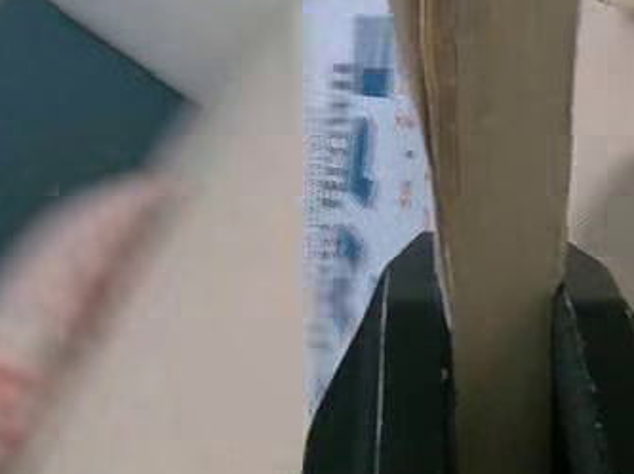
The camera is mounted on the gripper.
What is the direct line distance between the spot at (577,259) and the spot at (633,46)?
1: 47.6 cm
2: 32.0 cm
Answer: 2
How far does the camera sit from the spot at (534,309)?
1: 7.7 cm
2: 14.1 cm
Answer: 1
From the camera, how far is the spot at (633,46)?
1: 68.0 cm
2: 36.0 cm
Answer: 2
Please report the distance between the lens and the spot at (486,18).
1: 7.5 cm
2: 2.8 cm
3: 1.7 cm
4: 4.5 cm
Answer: 1
